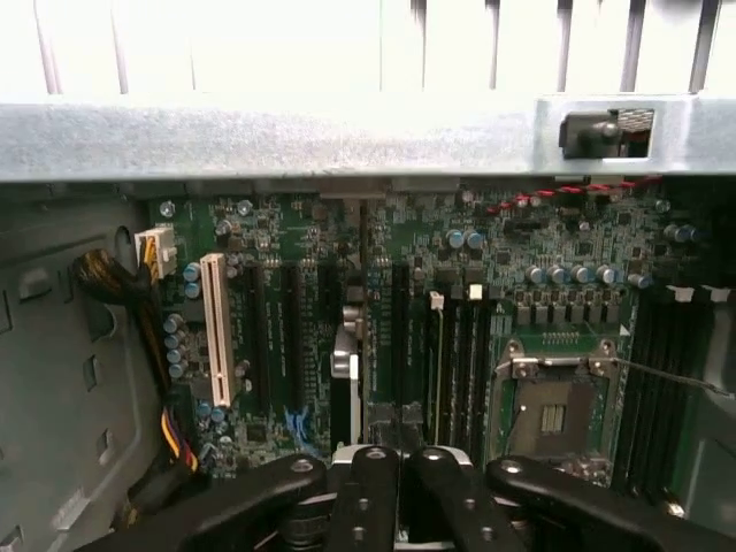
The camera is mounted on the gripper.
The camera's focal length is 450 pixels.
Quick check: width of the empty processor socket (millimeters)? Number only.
47
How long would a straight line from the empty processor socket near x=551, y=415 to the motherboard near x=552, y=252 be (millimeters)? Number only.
103
